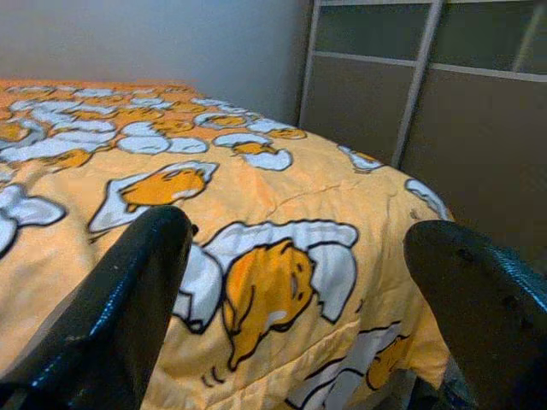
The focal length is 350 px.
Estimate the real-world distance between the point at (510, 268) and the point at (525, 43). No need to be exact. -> 129 centimeters
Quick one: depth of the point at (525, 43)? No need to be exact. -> 103 centimeters
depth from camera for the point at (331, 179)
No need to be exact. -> 64 centimeters
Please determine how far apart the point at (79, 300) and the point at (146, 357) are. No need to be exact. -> 2 centimeters
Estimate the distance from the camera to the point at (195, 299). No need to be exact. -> 39 centimeters
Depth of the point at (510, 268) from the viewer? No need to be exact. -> 7 centimeters
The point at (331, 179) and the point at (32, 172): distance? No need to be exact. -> 46 centimeters
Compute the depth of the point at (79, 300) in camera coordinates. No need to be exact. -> 6 centimeters
